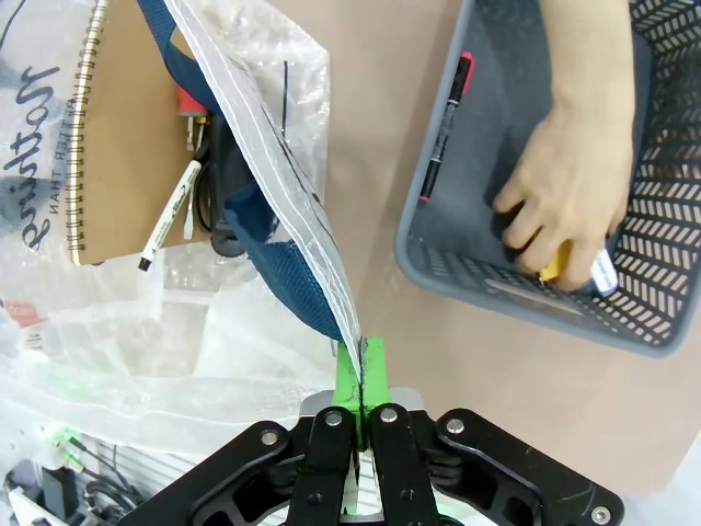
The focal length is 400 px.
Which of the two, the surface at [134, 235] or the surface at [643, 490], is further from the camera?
the surface at [643, 490]

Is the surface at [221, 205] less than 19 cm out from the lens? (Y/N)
N

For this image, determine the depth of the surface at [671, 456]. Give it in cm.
36.3 cm

